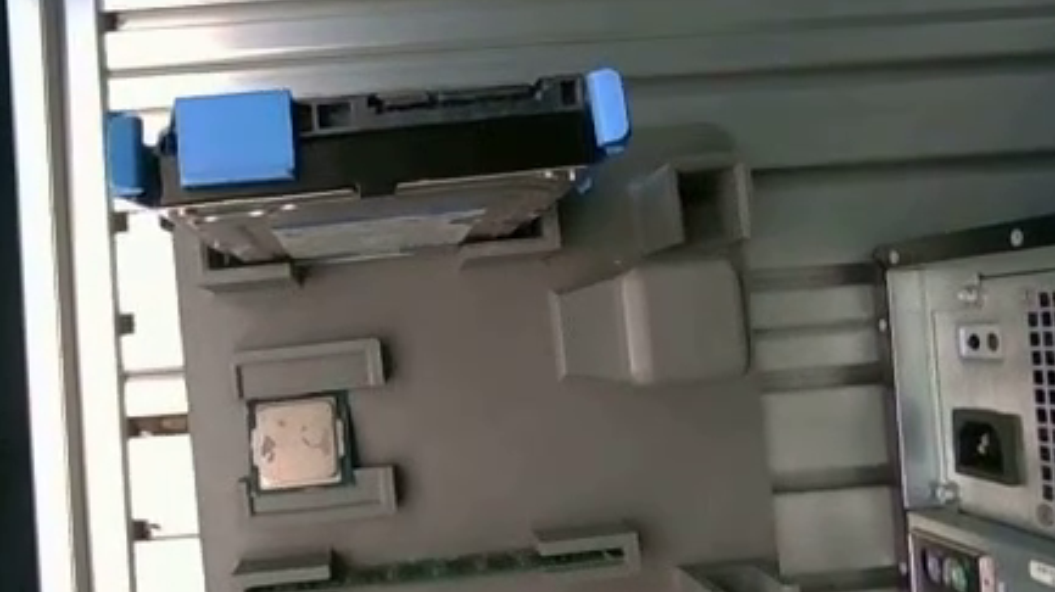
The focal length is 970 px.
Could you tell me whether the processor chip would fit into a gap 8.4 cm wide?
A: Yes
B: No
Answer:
A
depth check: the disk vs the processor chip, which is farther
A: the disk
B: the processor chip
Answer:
B
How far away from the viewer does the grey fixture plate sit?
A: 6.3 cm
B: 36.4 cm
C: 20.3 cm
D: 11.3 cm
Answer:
B
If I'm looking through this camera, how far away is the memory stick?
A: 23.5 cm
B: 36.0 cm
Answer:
B
